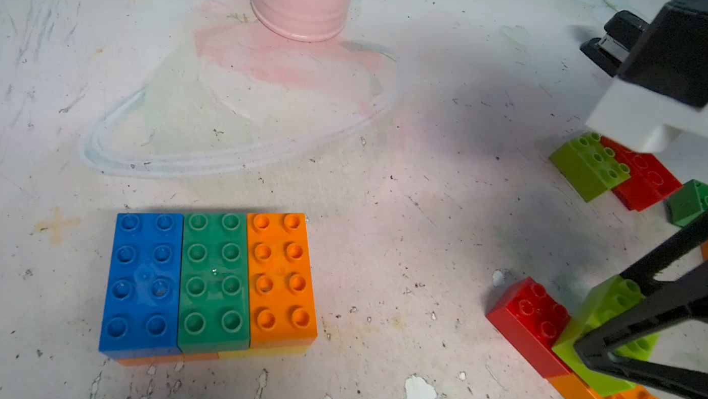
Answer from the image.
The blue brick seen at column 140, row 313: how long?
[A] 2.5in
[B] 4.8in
A
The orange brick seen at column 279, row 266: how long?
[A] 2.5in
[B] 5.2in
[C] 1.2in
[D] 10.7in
A
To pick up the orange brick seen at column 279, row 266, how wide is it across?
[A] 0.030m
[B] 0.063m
A
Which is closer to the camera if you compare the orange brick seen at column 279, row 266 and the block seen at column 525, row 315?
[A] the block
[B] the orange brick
B
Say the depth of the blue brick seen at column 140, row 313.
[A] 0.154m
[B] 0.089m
A
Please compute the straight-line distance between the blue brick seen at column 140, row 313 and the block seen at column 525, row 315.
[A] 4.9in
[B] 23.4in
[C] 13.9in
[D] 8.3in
D
